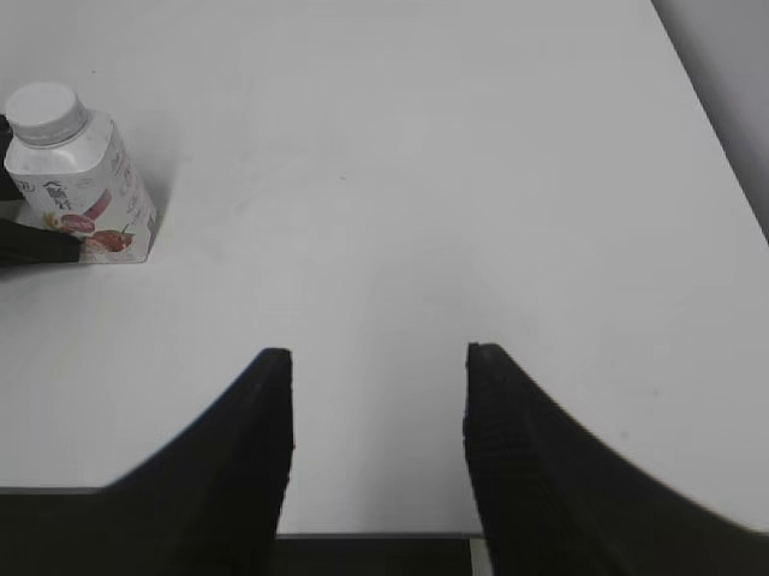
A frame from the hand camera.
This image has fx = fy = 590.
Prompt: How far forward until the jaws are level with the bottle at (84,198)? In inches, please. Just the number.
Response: 9.8

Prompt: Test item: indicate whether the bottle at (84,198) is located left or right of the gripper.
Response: left

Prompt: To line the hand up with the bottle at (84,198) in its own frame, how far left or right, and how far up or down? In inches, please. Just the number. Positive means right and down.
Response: -6.9, 1.5

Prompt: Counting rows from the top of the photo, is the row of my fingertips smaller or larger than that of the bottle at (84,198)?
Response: larger

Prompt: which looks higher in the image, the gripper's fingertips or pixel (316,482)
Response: the gripper's fingertips

